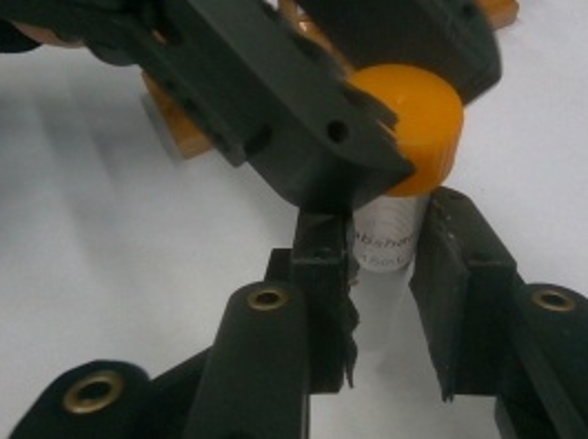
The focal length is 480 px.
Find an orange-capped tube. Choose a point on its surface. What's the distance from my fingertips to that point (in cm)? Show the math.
Where the fingertips would meet: pixel (372, 236), depth ≈ 11.2 cm
Orange-capped tube: pixel (411, 92), depth ≈ 9.6 cm
Forward = object depth - fingertip depth = 9.6 - 11.2 = -1.6 cm
Right of the fingertips ≈ 0.7 cm
Down from the fingertips ≈ -3.0 cm
Distance = sqrt(forward^2 + right^2 + down^2) = sqrt((-1.6)^2 + 0.7^2 + (-3.0)^2) = 3.5 cm
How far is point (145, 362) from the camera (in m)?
0.201
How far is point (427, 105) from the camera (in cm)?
9.4
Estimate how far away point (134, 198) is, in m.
0.251
